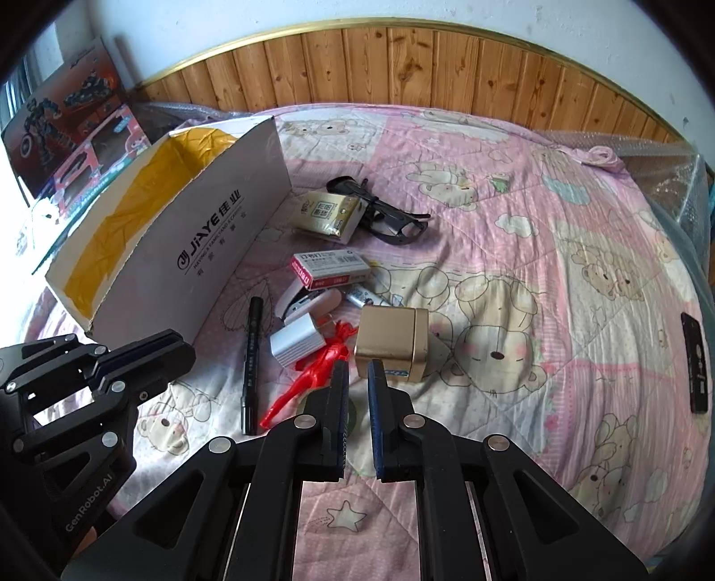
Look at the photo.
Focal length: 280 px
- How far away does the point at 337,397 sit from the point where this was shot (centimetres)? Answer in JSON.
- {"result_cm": 9.3}
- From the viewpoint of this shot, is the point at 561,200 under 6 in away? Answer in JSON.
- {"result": false}
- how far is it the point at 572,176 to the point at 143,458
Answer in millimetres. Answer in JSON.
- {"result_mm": 786}
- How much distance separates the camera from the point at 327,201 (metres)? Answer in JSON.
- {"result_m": 0.300}
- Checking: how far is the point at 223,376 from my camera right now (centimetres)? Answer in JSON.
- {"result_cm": 23.3}
